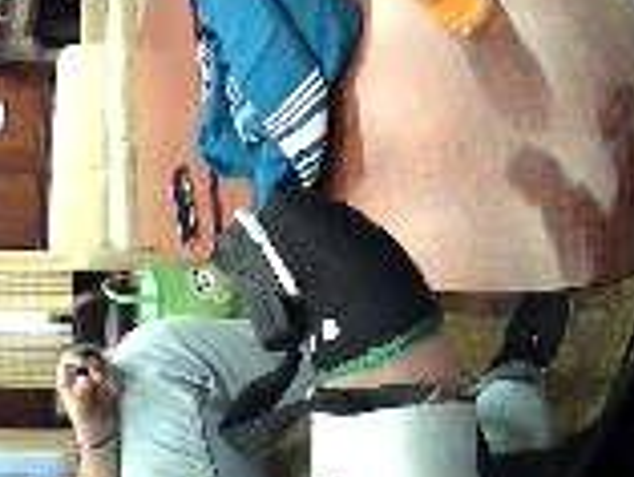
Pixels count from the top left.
What is the distance between the camera and the spot at <14, 414>?
A: 12.0 ft B: 7.2 ft C: 4.3 ft
B
Depth check: is the spot at <220, 135> in front of the spot at <393, 78> from the camera's point of view?
A: Yes B: No
B
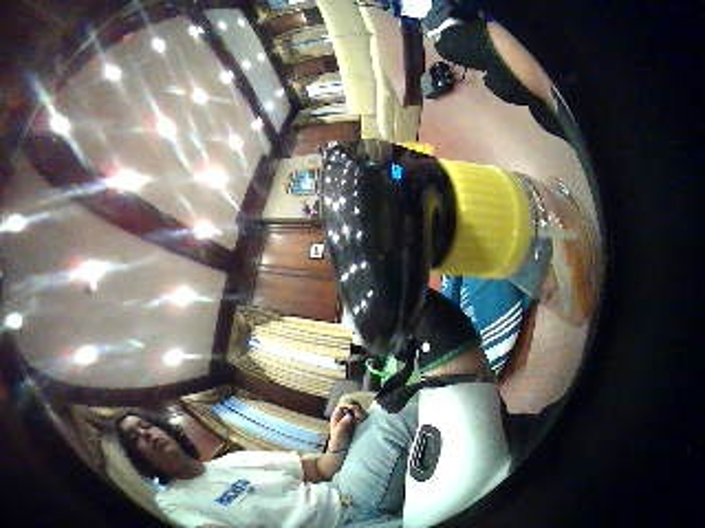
What is the distance between the camera and the spot at <283, 199>?
A: 8.6 ft B: 13.8 ft C: 5.4 ft D: 22.1 ft
B
Depth check: is the spot at <291, 333> in front of the spot at <360, 108> from the camera's point of view?
A: Yes B: No
B
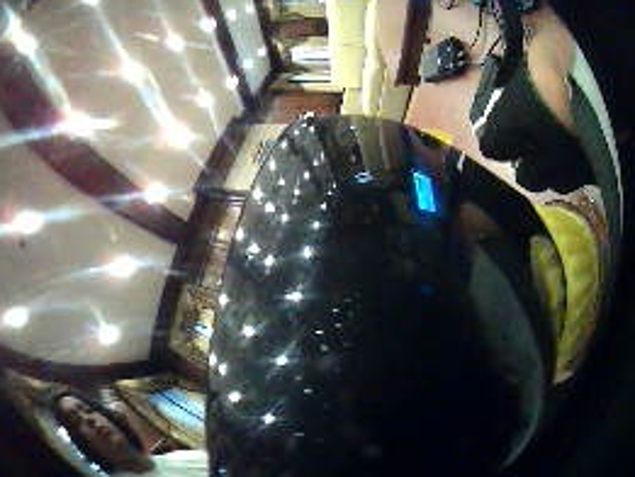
What is the distance between the camera and the spot at <171, 186>?
A: 10.2 ft B: 4.9 ft C: 44.8 ft D: 21.4 ft
A
